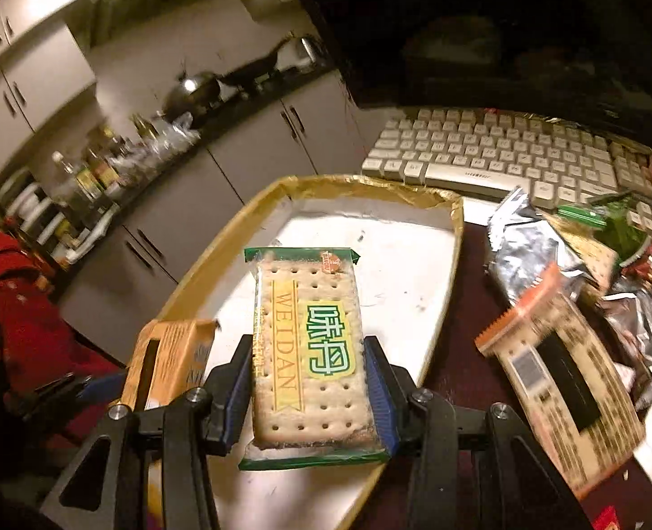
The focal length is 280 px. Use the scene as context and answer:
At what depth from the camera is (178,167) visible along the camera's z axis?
0.74m

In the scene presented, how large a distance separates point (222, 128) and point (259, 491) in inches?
37.82

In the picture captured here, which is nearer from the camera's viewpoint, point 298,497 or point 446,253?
point 298,497

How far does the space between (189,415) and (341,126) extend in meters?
1.33

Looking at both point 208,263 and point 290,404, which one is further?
point 208,263

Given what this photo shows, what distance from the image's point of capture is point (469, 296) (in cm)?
16.4

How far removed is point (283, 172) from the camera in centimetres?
104.1

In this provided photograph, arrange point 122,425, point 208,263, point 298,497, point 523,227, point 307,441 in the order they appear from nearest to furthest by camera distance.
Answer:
point 122,425, point 307,441, point 298,497, point 523,227, point 208,263

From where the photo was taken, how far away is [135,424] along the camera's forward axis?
59 millimetres

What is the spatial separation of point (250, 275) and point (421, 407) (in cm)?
20.1

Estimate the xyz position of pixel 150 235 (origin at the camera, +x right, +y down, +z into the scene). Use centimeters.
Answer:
(-54.1, -9.3, 73.5)

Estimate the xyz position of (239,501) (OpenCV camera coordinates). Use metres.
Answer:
(-0.050, 0.146, 0.118)

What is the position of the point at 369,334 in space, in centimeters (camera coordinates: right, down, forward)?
(2.9, 4.4, 17.4)

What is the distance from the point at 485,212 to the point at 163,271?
2.929 ft

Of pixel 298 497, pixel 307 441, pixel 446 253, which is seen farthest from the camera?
pixel 446 253

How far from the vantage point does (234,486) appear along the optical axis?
12.6 centimetres

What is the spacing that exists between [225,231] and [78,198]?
37.97 inches

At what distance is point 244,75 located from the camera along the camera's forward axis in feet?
3.27

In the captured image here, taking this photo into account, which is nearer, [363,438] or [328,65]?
[363,438]

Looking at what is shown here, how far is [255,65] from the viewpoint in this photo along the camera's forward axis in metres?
0.97

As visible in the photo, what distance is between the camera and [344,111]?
3.841 ft

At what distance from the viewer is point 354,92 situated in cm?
31.9

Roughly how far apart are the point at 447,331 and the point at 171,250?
34.17 inches
